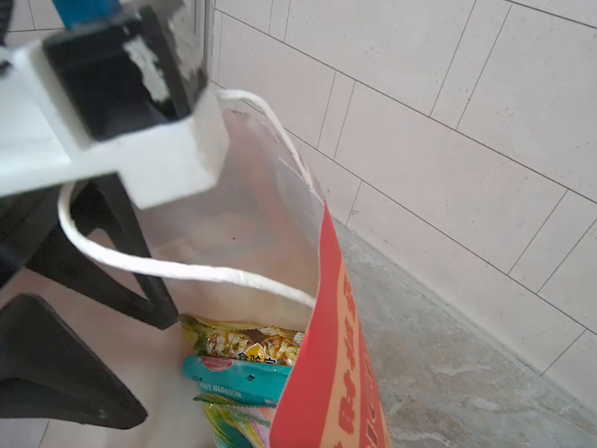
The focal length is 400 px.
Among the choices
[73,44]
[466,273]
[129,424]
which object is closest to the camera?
[73,44]

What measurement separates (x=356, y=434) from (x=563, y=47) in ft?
1.444

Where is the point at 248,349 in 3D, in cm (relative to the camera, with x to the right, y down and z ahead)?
(-4.1, 9.5, 30.9)

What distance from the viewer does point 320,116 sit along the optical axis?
2.146 feet

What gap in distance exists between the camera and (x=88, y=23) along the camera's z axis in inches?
3.56

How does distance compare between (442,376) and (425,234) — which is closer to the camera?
(442,376)

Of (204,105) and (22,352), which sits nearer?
(204,105)

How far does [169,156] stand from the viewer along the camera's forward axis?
0.097 meters

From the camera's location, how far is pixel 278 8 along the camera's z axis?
646 millimetres

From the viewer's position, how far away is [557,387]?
1.692ft

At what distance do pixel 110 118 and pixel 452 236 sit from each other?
52.8 centimetres

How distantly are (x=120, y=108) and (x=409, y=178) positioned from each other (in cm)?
52.1

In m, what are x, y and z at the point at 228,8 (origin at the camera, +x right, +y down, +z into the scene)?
(-0.128, -0.355, 0.725)

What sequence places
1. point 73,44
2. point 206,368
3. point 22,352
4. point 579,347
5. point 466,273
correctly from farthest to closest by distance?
point 466,273 → point 579,347 → point 206,368 → point 22,352 → point 73,44

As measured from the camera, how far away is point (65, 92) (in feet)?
0.300

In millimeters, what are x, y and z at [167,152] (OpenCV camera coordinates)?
(-32, -16, 97)

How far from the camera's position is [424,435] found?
1.340ft

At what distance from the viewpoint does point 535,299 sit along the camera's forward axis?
50.5 centimetres

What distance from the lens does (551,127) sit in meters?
0.444

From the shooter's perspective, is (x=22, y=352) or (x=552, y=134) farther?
(x=552, y=134)

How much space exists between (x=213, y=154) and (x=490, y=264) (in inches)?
20.17

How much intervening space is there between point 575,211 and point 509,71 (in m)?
0.159

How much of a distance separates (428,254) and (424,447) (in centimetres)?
26.2
